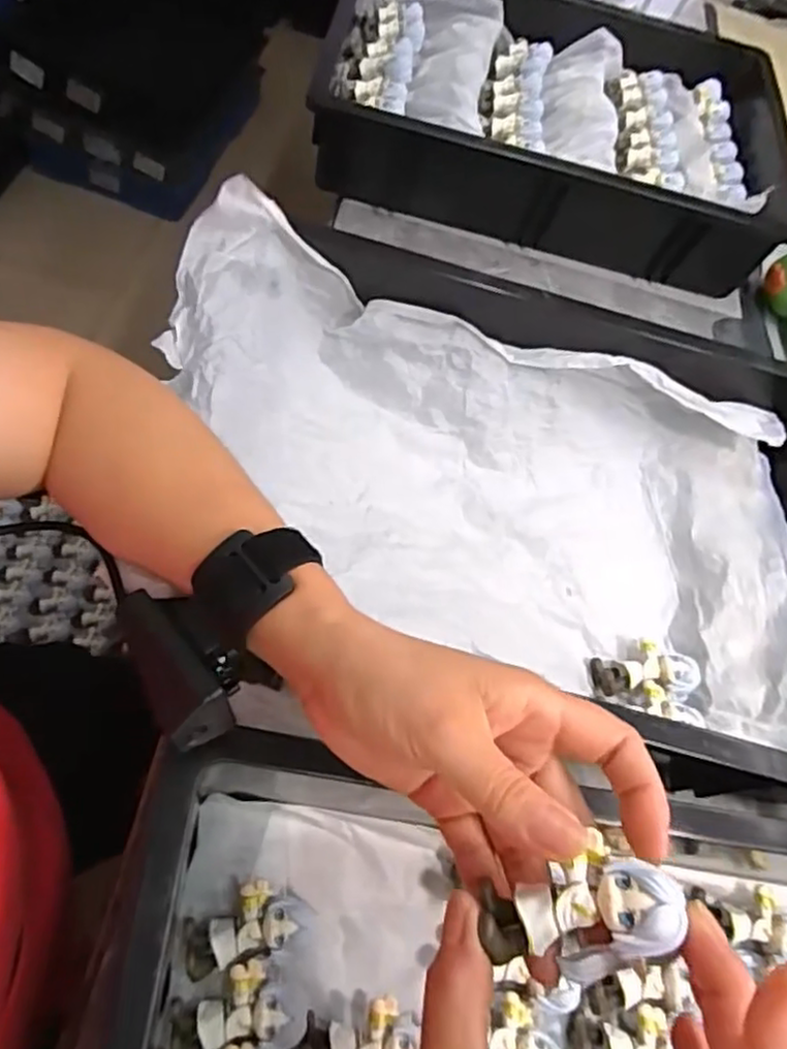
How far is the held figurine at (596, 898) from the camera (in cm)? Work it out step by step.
Opposite edges: (477, 920), (689, 920)
Real span ≈ 6.8 cm
Span in pixels = 689 - 477 = 212 px
Focal length ≈ 700 px
Depth = focal length * real span / span in pixels = 700 * 6.8 / 212 = 22.5 cm
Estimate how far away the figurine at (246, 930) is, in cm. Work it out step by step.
Opposite edges: (184, 953), (308, 906)
Real span ≈ 6.4 cm
Span in pixels = sqrt((308 - 184)^2 + (953 - 906)^2) = 133 px
Depth = focal length * real span / span in pixels = 700 * 6.4 / 133 = 33.7 cm
